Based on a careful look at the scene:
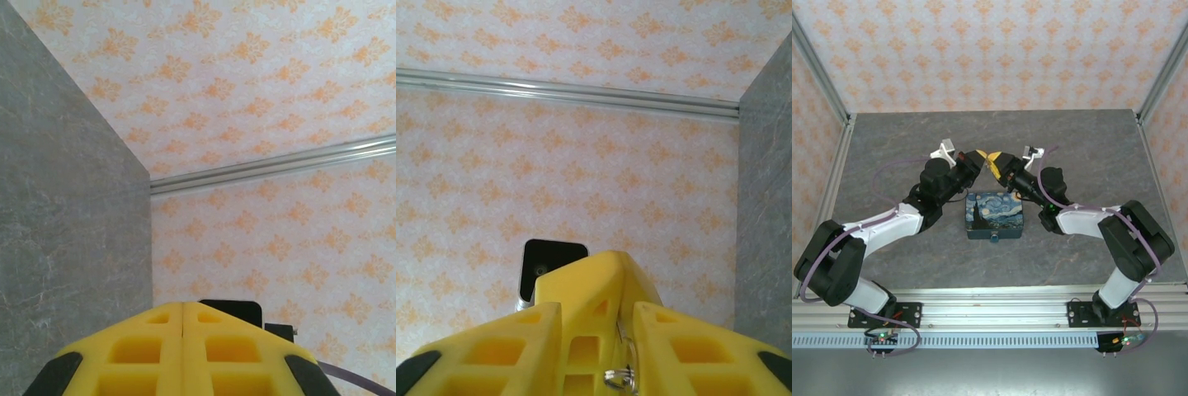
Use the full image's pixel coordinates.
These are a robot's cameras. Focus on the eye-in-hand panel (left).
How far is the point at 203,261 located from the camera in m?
0.76

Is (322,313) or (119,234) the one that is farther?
(322,313)

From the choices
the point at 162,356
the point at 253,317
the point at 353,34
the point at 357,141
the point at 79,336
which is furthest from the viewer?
the point at 357,141

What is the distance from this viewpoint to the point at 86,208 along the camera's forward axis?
0.49 m

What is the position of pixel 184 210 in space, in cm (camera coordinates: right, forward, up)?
(-3.5, 82.5, -3.2)

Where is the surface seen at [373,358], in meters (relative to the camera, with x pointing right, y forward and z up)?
(0.319, 0.607, -0.293)

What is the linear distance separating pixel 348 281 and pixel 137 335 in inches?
27.18

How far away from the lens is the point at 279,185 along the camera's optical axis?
30.84 inches

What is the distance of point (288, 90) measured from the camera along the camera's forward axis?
1.959 ft

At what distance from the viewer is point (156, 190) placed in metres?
0.84

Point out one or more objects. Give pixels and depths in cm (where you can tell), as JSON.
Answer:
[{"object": "black block", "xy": [230, 310]}, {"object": "patterned wallpaper", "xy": [289, 99], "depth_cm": 61.8}]

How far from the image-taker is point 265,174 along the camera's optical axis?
2.596 ft

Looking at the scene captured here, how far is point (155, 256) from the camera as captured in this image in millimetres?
793

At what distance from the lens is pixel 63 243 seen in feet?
1.37

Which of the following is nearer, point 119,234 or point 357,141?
point 119,234

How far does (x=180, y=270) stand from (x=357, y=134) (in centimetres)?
50.6

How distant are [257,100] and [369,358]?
20.38 inches

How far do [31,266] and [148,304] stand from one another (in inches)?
13.84
